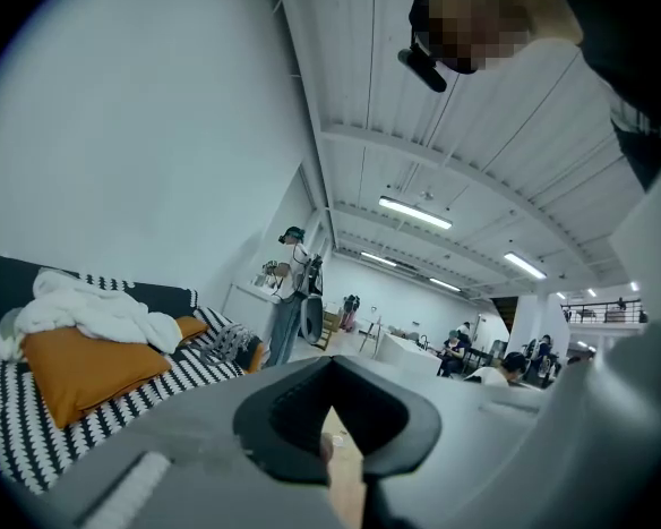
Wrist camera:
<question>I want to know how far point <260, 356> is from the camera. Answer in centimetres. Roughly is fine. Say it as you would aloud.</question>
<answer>Ninety-six centimetres</answer>
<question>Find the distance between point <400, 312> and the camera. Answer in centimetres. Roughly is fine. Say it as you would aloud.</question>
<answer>Four hundred twenty-two centimetres</answer>
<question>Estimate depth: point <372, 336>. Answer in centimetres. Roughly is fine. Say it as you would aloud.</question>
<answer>Four hundred seven centimetres</answer>
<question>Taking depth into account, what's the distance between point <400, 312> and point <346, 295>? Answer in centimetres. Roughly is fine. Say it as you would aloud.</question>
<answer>One hundred forty-seven centimetres</answer>
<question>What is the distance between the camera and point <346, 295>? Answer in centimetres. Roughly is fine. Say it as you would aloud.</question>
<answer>Four hundred forty-four centimetres</answer>
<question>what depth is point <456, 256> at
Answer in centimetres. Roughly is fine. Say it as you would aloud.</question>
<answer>Three hundred forty-four centimetres</answer>
